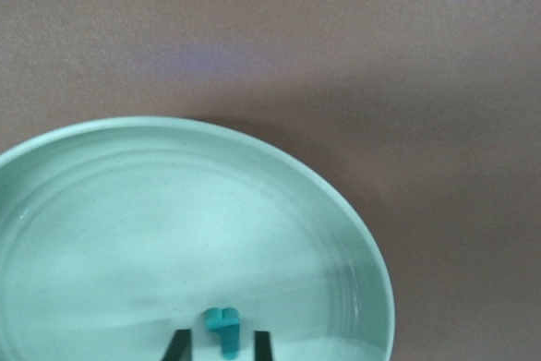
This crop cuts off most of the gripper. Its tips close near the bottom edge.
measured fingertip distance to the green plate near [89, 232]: 8.1 cm
